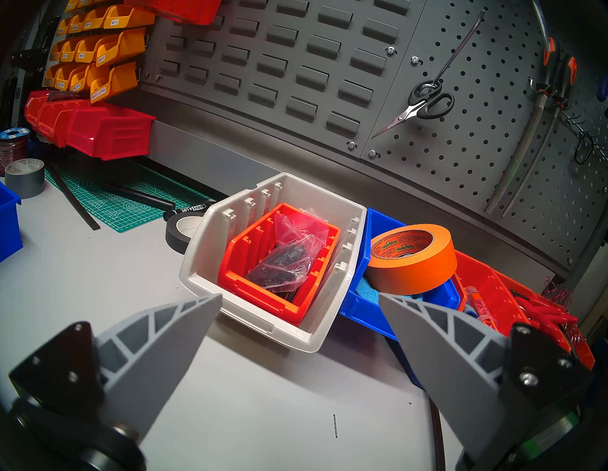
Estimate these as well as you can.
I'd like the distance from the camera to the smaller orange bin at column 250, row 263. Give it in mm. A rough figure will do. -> 285 mm.
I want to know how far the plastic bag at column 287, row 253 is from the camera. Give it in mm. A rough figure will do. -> 305 mm.
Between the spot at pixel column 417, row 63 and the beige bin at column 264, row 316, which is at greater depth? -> The spot at pixel column 417, row 63.
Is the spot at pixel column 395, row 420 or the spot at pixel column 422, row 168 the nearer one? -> The spot at pixel column 395, row 420.
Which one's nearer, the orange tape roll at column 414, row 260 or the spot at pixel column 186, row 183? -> The orange tape roll at column 414, row 260.
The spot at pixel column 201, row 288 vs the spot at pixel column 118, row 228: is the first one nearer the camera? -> Yes.
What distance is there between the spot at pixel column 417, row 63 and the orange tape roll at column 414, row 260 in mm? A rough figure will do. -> 291 mm.
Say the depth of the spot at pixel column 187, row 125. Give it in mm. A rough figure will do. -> 448 mm.
